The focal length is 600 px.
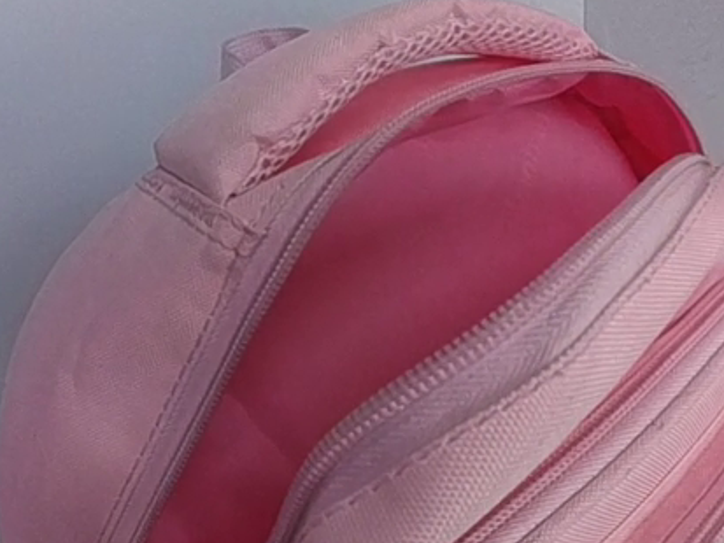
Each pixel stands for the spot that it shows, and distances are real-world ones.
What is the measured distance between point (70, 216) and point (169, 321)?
1.503 feet

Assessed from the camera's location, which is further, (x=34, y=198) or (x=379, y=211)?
(x=34, y=198)

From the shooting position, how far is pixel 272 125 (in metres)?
0.127

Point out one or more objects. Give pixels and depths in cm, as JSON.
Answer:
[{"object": "student bag", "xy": [472, 414], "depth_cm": 9.2}]

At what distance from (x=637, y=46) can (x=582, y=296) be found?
0.905m

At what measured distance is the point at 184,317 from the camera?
0.124 meters

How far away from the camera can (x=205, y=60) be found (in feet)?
1.761

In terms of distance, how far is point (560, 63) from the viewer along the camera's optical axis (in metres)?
0.158

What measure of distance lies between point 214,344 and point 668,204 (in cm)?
10.9

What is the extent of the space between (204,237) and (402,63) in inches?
2.51

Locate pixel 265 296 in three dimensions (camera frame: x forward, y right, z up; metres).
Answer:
(0.121, -0.020, -0.005)

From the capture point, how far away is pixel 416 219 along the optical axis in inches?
5.89

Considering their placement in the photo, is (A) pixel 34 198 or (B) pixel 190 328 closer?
(B) pixel 190 328

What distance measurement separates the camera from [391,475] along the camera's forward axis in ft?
0.284

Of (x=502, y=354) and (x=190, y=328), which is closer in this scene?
(x=502, y=354)

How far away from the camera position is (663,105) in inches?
6.81

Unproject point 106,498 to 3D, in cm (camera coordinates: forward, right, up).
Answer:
(11.6, -5.6, -5.0)

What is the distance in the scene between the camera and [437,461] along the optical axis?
0.088 m
